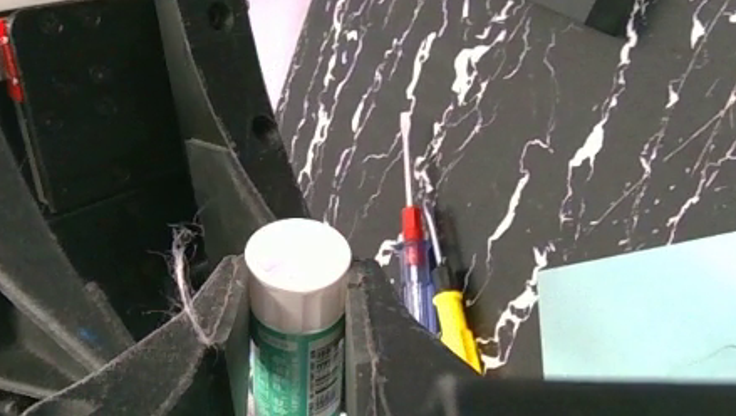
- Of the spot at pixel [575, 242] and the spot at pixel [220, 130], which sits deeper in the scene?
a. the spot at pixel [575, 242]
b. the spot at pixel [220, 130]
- a. the spot at pixel [575, 242]
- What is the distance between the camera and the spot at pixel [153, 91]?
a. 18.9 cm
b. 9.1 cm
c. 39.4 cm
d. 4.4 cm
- a. 18.9 cm
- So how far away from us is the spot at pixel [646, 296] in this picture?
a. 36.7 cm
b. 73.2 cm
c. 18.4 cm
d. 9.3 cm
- a. 36.7 cm
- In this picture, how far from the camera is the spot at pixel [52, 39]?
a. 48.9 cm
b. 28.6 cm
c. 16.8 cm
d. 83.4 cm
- c. 16.8 cm
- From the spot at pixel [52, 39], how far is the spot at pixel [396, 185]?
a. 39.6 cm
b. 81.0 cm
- a. 39.6 cm
